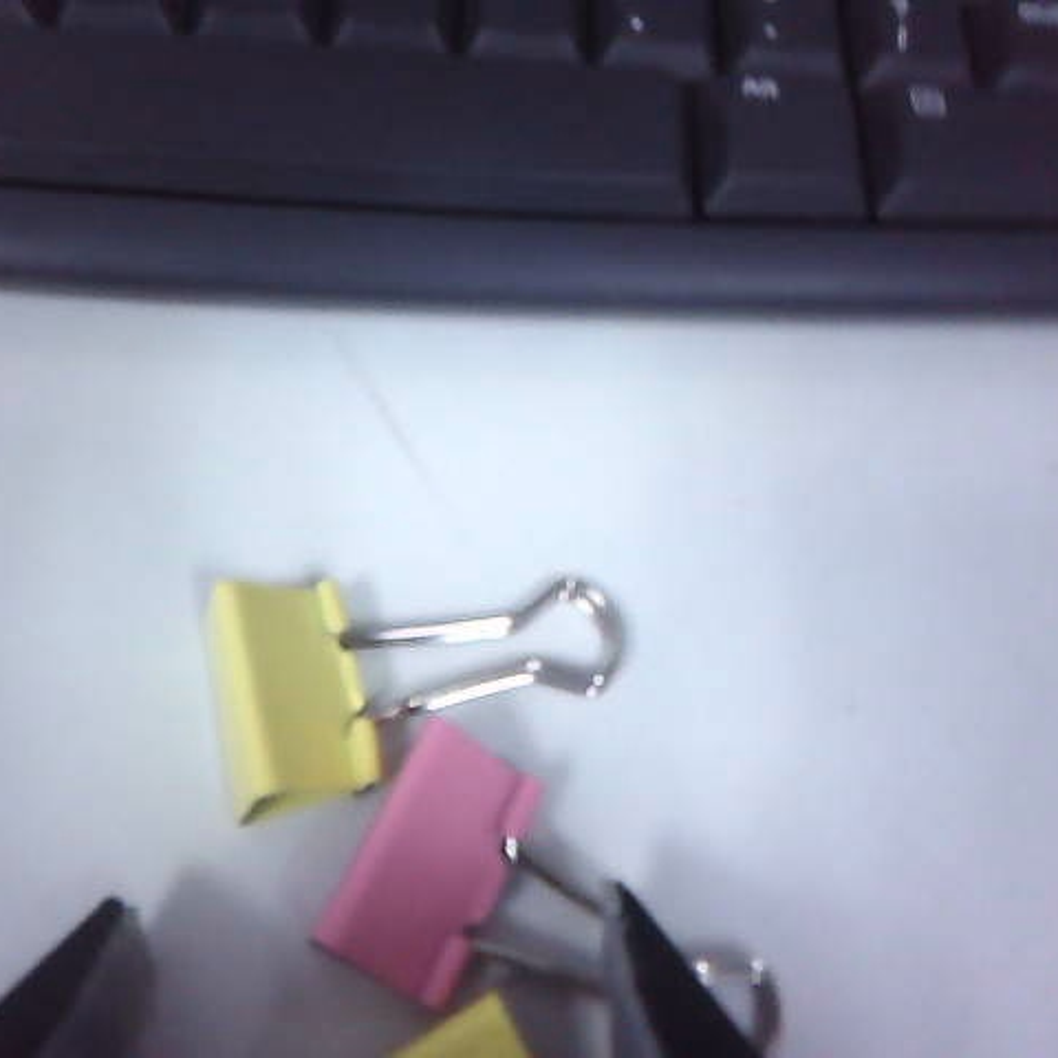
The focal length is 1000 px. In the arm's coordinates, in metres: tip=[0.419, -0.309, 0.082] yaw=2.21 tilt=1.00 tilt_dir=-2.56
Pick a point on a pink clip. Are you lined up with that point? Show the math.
Pink clip: pixel (426, 860)
Spot straight below the gripper: (366, 932)
Offset right in the picture ≈ 0.005 m
Offset up in the picture ≈ 0.005 m
Picture right, in the arm's axes = (cos(yaw), sin(yaw)) = (cos(2.21), sin(2.21)) = (-0.597, 0.803)
Picture up, in the arm's axes = (-sin(yaw), cos(yaw)) = (-0.803, -0.597)
Move = offset right × picture right + offset up × picture up = 0.005 × (-0.597, 0.803) + 0.005 × (-0.803, -0.597) = (-0.007, 0.001) m
Goal = tip + move = (0.419, -0.309) + (-0.007, 0.001) = (0.412, -0.308) m
Distance to move = √((-0.007)² + 0.001²) = 0.007 m
Lined up (within 0.02 m)? 0.007 < 0.02, so yes
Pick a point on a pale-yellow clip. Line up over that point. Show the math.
Pale-yellow clip: pixel (292, 693)
Spot straight below the gripper: (366, 932)
Offset right in the picture ≈ -0.009 m
Offset up in the picture ≈ 0.020 m
Picture right, in the arm's axes = (cos(yaw), sin(yaw)) = (cos(2.21), sin(2.21)) = (-0.597, 0.803)
Picture up, in the arm's axes = (-sin(yaw), cos(yaw)) = (-0.803, -0.597)
Move = offset right × picture right + offset up × picture up = -0.009 × (-0.597, 0.803) + 0.020 × (-0.803, -0.597) = (-0.011, -0.019) m
Goal = tip + move = (0.419, -0.309) + (-0.011, -0.019) = (0.408, -0.328) m
Distance to move = √((-0.011)² + (-0.019)²) = 0.022 m
Lined up before moving (within 0.02 m)? 0.022 ≥ 0.02, so no
